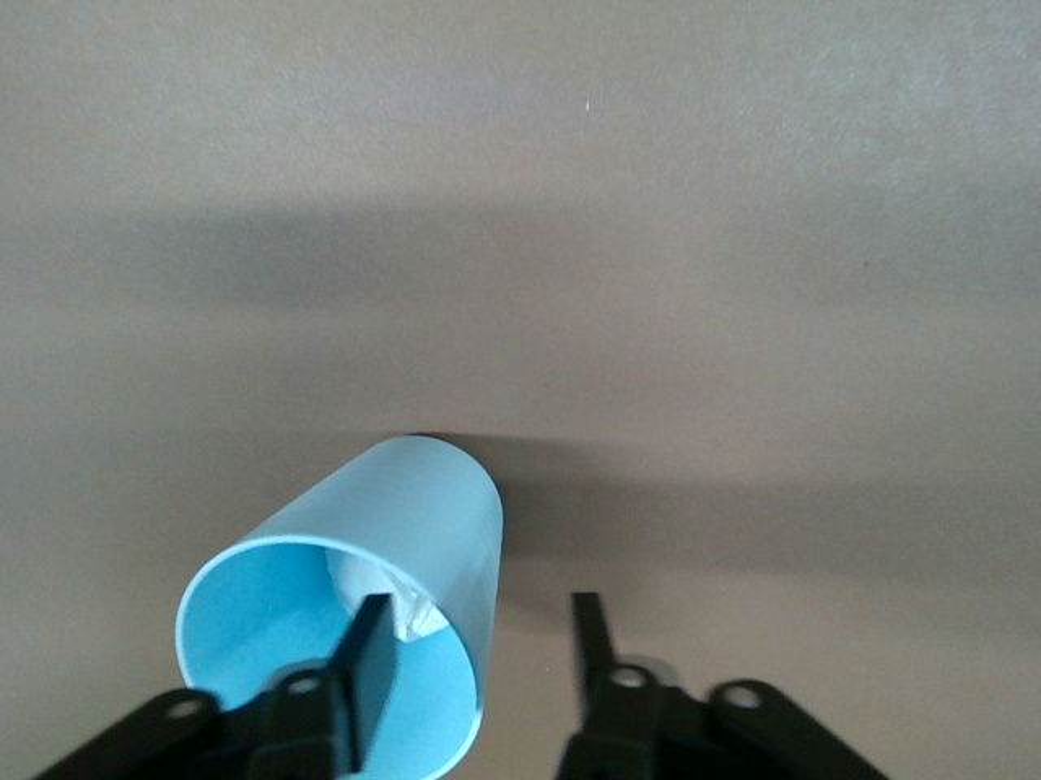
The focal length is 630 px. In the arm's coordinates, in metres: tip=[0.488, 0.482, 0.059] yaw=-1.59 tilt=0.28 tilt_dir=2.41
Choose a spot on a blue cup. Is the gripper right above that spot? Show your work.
Blue cup: at (407, 519)
Going straight down, the gripper lands at: (483, 621)
Offset right in the image ≈ -0.018 m
Offset up in the image ≈ 0.030 m
Image right, in the arm's axes = (cos(yaw), sin(yaw)) = (cos(-1.59), sin(-1.59)) = (-0.019, -1.000)
Image up, in the arm's axes = (-sin(yaw), cos(yaw)) = (1.000, -0.019)
Move = offset right · image right + offset up · image up = -0.018 · (-0.019, -1.000) + 0.030 · (1.000, -0.019) = (0.030, 0.017) m
Goal = tip + move = (0.488, 0.482) + (0.030, 0.017) = (0.518, 0.499) m
Length of the move = √(0.030² + 0.017²) = 0.034 m
Lined up (within 0.02 m)? 0.034 ≥ 0.02, so no
